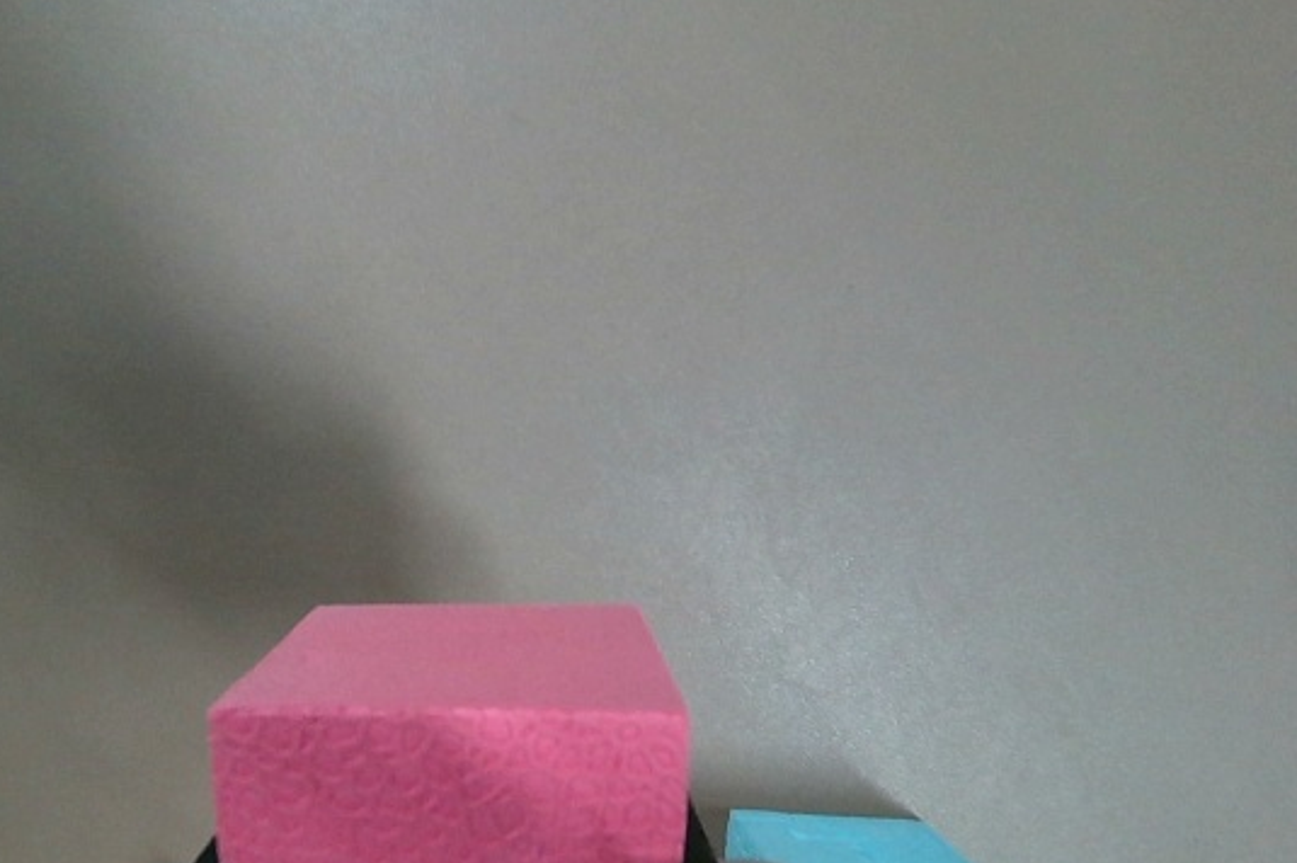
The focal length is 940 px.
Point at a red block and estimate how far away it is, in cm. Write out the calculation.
Pixel: (454, 784)
Edges: (219, 823), (684, 823)
Span in the image = 684 - 219 = 465 px
Real span ~ 5.7 cm
Depth = focal length * real span / span in the image = 940 * 5.7 / 465 = 11.5 cm
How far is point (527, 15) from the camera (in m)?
0.279
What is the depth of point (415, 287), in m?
0.280
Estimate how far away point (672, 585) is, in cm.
28.4
